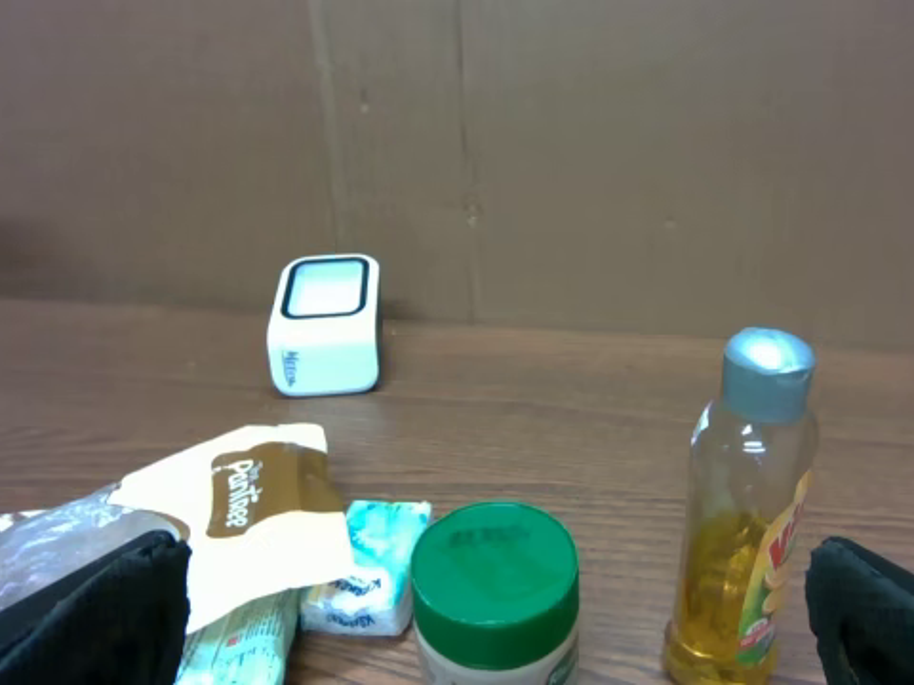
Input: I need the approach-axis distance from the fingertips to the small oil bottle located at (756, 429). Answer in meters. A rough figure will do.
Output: ~0.12 meters.
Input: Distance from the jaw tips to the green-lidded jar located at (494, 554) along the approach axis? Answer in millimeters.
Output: ~108 millimeters.
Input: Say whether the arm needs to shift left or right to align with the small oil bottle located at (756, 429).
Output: Right.
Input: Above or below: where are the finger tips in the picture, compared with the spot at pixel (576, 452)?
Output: Below.
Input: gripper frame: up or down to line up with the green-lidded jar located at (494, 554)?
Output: Down.
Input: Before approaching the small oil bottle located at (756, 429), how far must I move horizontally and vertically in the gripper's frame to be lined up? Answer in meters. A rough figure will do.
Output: Right by 0.09 meters, down by 0.05 meters.
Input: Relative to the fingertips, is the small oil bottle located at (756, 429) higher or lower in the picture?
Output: Higher.
